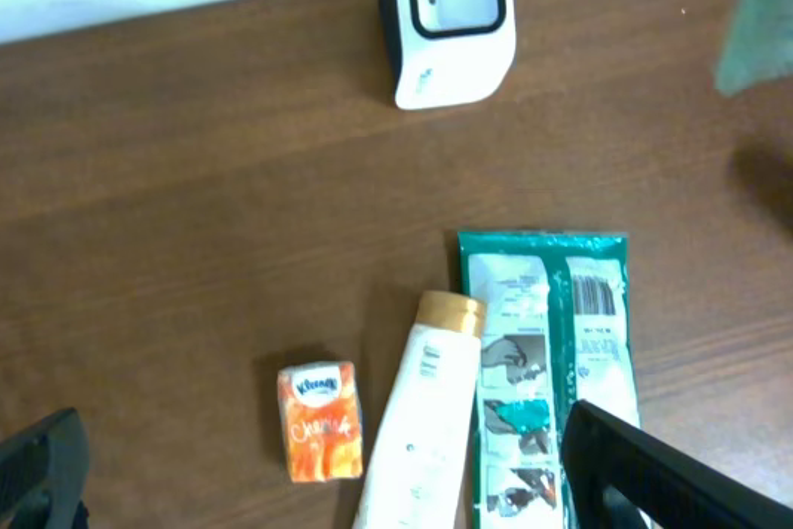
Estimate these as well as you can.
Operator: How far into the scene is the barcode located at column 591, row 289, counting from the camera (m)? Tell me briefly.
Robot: Roughly 0.377 m.
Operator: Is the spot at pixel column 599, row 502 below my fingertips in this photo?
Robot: Yes.
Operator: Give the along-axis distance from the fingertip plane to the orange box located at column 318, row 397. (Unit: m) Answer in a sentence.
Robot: That'd be 0.190 m.
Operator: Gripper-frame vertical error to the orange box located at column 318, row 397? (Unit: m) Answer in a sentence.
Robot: Move 0.160 m down.
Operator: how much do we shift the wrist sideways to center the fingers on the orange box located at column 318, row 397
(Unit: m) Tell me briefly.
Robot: Probably 0.007 m to the left.
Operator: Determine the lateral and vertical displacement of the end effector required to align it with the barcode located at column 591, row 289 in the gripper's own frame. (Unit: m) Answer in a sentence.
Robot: The gripper should go 0.207 m to the right and 0.112 m down.
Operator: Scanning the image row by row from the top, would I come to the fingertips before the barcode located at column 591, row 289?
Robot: No.
